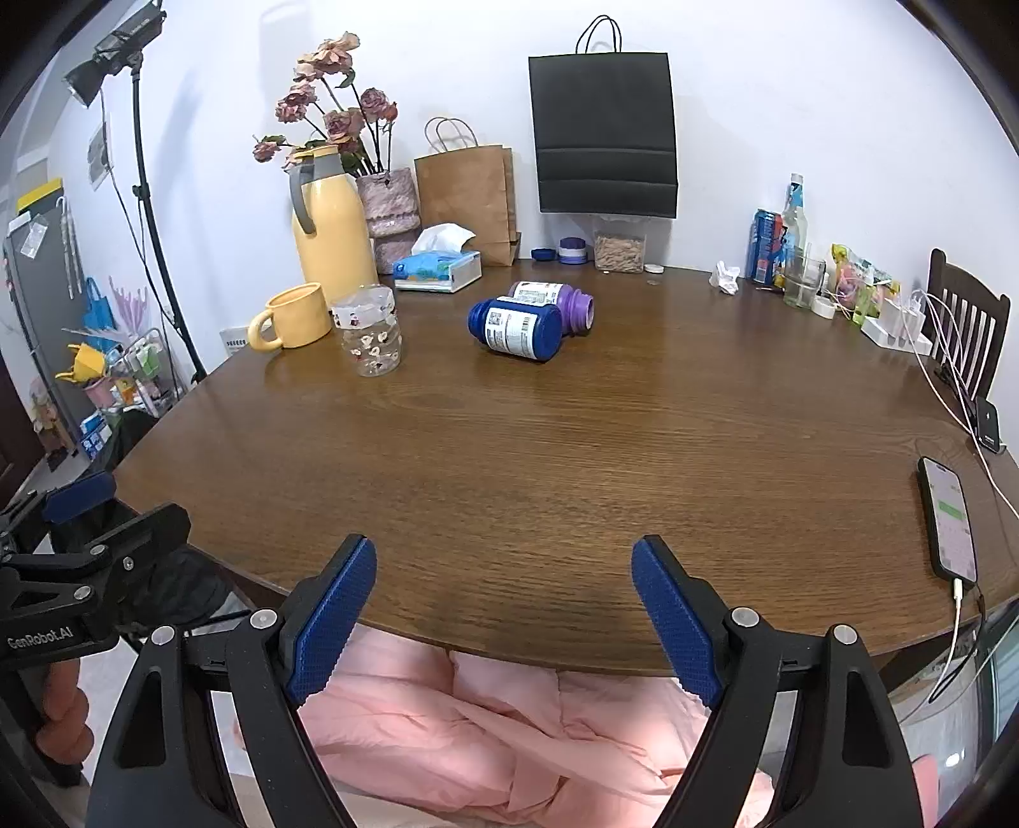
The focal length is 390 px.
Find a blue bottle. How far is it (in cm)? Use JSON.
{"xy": [507, 326], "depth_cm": 40.2}
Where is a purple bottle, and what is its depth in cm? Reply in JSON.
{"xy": [574, 303], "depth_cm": 43.6}
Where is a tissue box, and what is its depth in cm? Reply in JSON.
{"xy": [433, 271], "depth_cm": 62.4}
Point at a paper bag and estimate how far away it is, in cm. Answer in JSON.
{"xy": [465, 188], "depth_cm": 68.5}
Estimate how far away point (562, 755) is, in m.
0.167
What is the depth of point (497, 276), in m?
0.705
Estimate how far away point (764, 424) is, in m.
0.319
